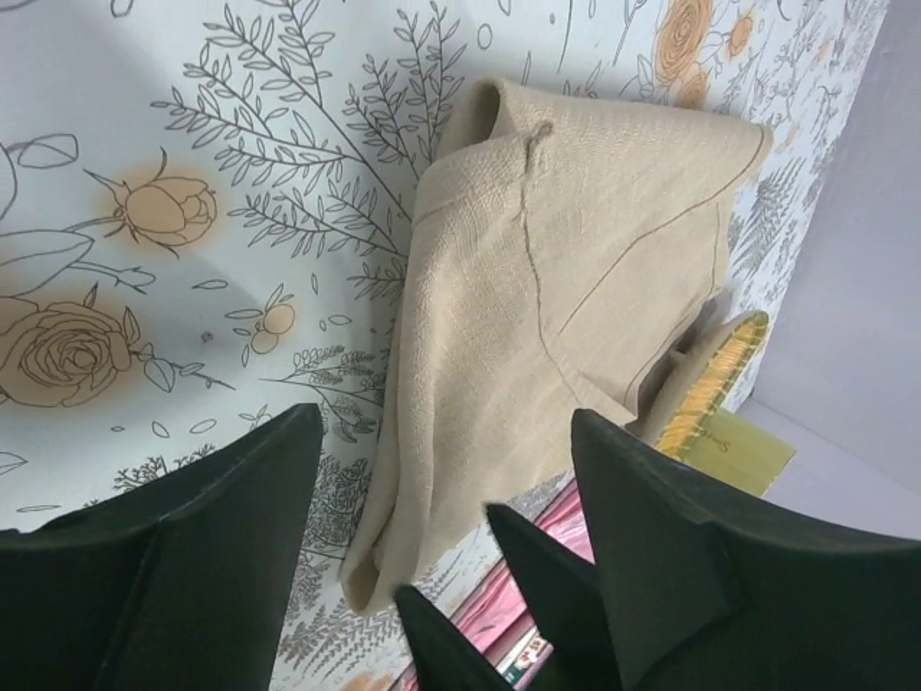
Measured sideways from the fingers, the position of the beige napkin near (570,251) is 4.8 cm right.
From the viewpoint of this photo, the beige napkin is 21.9 cm away.
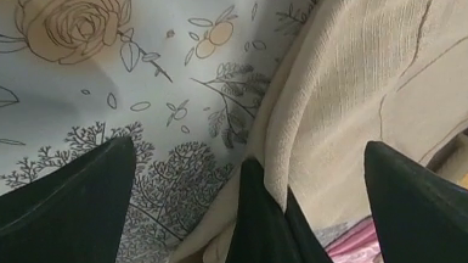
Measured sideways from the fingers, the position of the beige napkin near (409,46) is 7.1 cm right.
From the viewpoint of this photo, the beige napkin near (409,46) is 21.4 cm away.
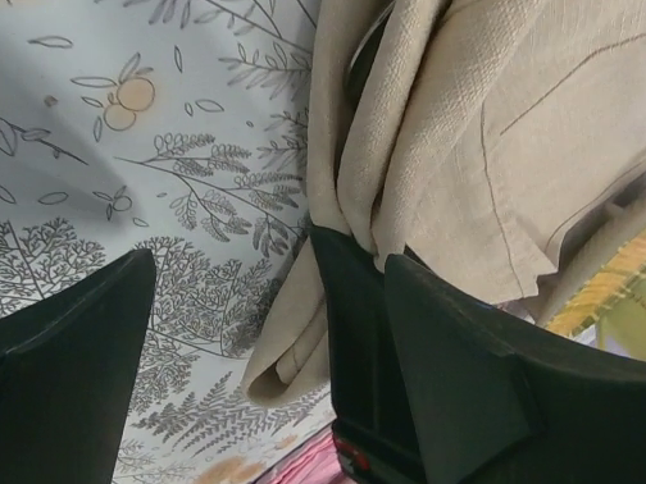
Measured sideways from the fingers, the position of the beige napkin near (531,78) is 10.8 cm right.
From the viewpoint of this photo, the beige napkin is 20.7 cm away.
